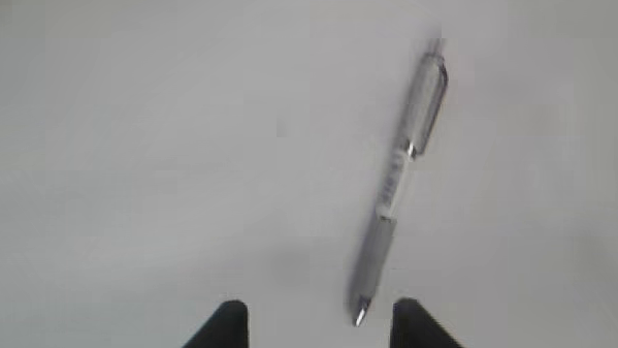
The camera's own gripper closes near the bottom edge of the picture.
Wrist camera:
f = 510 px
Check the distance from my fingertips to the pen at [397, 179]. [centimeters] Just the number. 13.4
